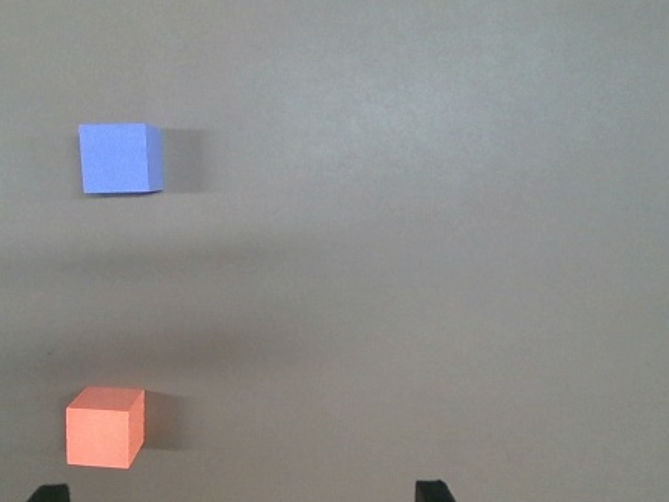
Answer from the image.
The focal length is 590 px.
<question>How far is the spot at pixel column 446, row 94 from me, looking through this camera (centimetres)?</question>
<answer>57.3 centimetres</answer>
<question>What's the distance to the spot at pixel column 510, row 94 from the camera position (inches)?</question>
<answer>22.7 inches</answer>
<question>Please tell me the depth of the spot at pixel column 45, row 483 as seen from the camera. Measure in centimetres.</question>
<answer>60.5 centimetres</answer>
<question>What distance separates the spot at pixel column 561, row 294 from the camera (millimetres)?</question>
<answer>610 millimetres</answer>
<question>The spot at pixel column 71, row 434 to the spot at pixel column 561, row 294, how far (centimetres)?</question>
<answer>50.7 centimetres</answer>
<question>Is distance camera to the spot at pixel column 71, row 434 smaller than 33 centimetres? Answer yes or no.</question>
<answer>no</answer>
